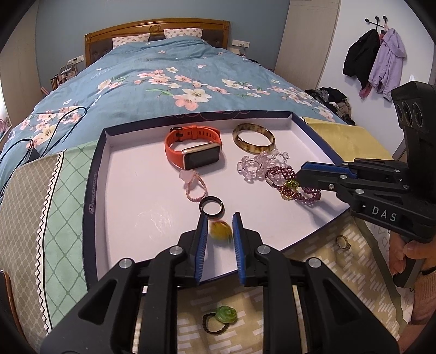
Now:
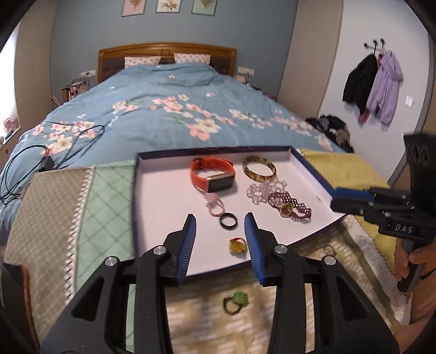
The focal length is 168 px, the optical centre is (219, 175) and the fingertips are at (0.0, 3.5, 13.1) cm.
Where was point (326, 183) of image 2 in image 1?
[334, 156]
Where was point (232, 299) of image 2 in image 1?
[215, 317]
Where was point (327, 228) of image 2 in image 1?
[342, 214]
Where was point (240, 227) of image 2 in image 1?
[226, 215]
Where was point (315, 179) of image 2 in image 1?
[321, 151]
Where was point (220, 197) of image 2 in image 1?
[201, 175]
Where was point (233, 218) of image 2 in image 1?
[218, 204]
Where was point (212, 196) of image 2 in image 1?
[191, 174]
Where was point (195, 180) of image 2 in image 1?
[170, 154]
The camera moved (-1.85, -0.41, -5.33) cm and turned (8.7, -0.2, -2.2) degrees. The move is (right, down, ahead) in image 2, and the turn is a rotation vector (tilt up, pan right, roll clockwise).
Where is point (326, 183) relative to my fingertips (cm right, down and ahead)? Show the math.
In image 1: (334, 156)
Lens distortion: too large to triangulate
Estimated depth: about 25.4 cm
Right of the camera: about 18.8 cm
Down from the camera: about 1.5 cm
From the fingertips = (right, down, depth) - fingertips = (18.8, 1.5, 25.4) - (0.0, 3.5, 13.1) = (18.8, -2.0, 12.3) cm
Would the fingertips close on that exact spot? no
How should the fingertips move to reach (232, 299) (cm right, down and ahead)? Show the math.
In image 1: (215, 317)
Lens distortion: too large to triangulate
Estimated depth: about 12.3 cm
Right of the camera: about 1.2 cm
Down from the camera: about 11.5 cm
From the fingertips = (right, down, depth) - fingertips = (1.2, 11.5, 12.3) - (0.0, 3.5, 13.1) = (1.2, 8.0, -0.8) cm
Would the fingertips close on that exact spot? no
